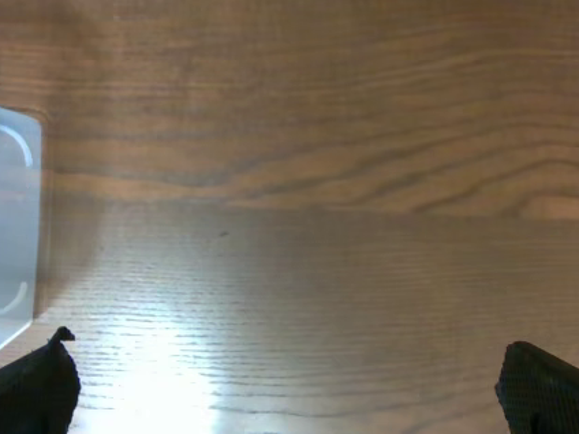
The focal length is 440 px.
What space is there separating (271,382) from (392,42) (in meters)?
0.272

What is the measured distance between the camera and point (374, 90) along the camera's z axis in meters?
0.323

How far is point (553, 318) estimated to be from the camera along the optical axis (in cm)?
34.2

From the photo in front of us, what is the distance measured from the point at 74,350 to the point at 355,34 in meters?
0.321

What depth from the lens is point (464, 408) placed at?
0.350m

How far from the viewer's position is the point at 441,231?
13.17 inches

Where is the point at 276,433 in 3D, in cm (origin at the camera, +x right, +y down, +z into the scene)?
(-1.0, 17.2, 35.2)

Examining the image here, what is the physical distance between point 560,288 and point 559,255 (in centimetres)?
2.6

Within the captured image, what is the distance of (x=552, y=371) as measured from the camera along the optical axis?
0.256ft

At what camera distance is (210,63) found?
320 mm

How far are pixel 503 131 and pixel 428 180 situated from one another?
0.214ft

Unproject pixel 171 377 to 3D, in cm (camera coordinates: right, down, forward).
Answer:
(-9.3, 12.6, 34.7)

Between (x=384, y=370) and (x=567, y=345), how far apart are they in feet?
0.471

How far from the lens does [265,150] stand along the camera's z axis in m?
0.327

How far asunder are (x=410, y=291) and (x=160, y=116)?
9.01 inches

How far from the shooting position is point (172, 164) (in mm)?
328

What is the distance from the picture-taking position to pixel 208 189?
0.330m

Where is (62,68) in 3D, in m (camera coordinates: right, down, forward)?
(-0.167, -0.109, 0.320)
